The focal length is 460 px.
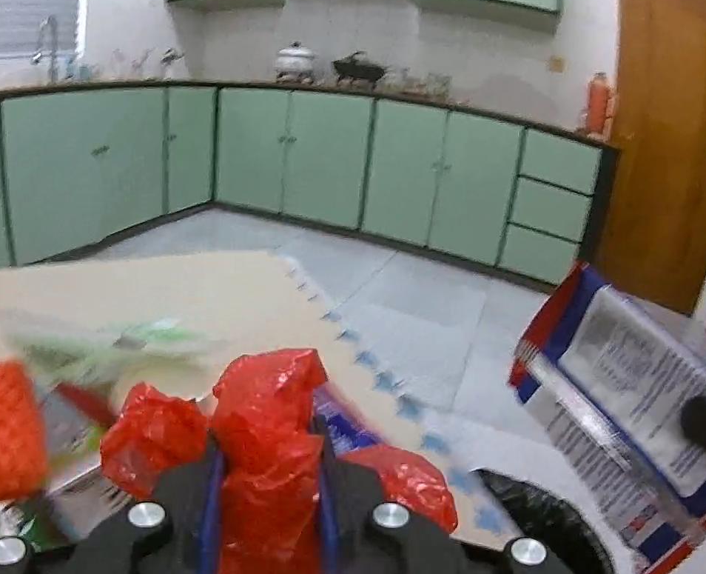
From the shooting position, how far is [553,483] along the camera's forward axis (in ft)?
3.179

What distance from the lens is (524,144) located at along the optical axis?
6.241 ft

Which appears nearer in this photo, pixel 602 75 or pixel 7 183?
pixel 7 183

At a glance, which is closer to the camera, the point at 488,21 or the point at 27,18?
the point at 27,18

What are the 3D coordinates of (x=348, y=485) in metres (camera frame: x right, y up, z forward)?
(0.000, -0.034, 0.073)

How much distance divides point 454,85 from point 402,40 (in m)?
0.405

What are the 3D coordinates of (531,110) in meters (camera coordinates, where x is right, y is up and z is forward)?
(1.039, 0.989, 2.302)

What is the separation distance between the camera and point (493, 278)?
2173 mm

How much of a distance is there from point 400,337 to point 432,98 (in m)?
1.247

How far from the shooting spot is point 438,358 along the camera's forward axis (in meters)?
1.431

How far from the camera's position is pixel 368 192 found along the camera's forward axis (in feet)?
7.443

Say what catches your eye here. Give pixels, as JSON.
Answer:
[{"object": "crumpled red plastic bag", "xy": [274, 421]}, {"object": "clear green-printed bag", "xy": [111, 339]}]

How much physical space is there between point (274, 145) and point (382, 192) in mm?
649

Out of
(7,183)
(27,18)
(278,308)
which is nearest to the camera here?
(278,308)

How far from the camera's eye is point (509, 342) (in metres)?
1.600

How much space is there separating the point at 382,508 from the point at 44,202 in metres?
1.937

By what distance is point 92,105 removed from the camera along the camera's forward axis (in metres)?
1.595

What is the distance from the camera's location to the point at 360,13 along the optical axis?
2.428 meters
